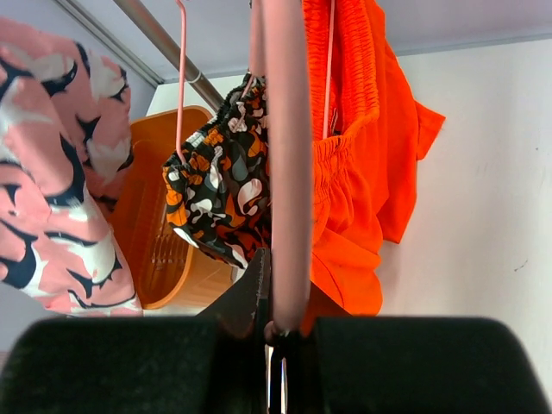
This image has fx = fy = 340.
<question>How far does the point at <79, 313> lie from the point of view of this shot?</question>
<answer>About 48.3 centimetres</answer>
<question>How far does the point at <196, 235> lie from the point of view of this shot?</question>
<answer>About 38.0 centimetres</answer>
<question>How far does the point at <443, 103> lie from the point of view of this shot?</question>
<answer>About 61.9 centimetres</answer>
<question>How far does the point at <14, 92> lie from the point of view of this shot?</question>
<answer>About 34.4 centimetres</answer>
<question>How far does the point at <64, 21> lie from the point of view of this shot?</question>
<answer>About 80.8 centimetres</answer>
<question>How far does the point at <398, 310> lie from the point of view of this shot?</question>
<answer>About 52.9 centimetres</answer>
